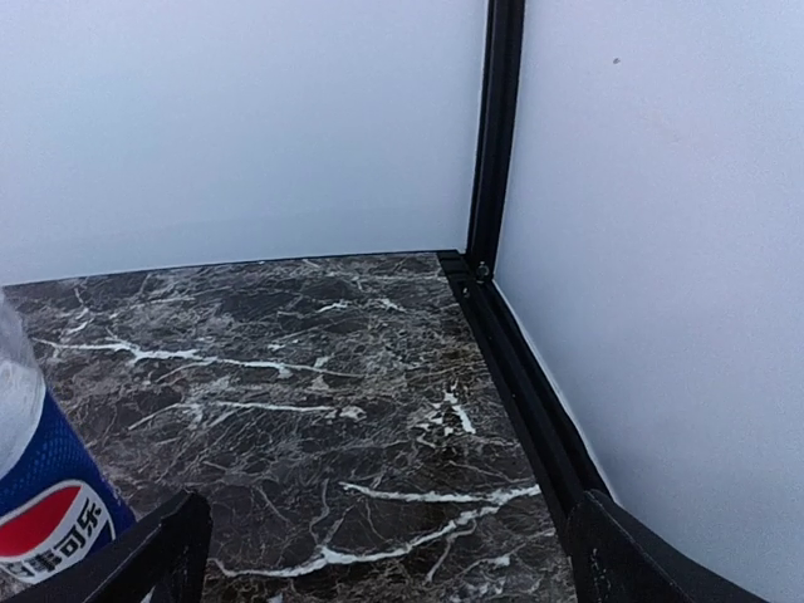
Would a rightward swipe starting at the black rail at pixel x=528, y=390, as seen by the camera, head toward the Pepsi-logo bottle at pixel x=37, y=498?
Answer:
No
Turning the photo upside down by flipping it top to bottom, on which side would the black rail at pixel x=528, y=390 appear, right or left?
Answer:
Right
